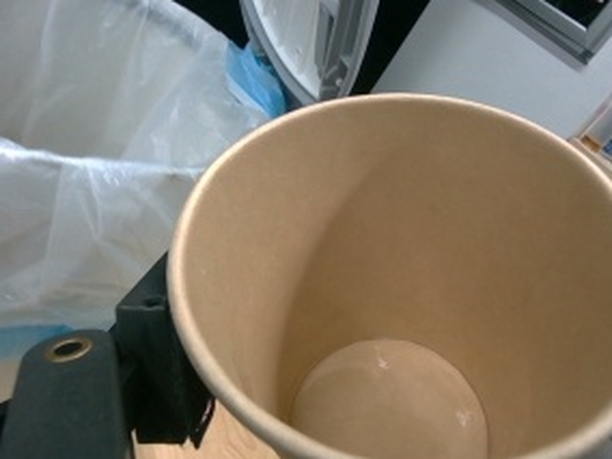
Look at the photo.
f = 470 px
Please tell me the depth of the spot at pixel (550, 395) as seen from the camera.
3.3 inches
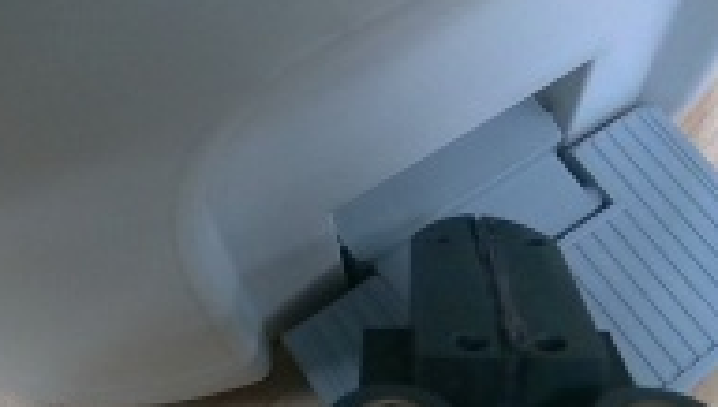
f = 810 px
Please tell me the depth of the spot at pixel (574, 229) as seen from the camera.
3.9 inches
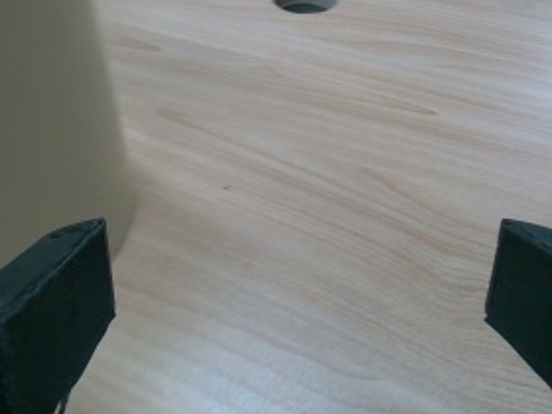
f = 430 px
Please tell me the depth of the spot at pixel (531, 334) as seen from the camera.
3.2 inches
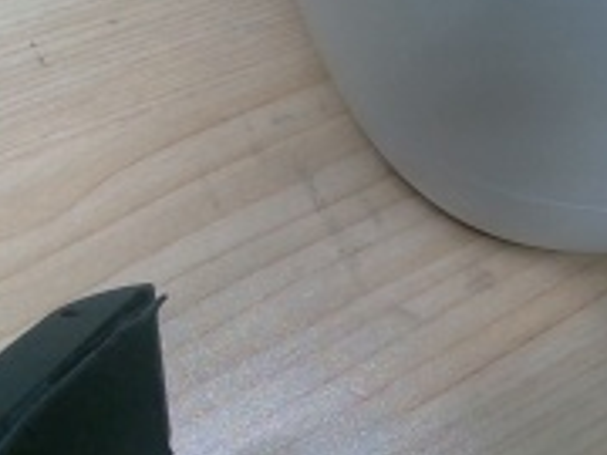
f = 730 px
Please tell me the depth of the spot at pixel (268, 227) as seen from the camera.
5.9 inches
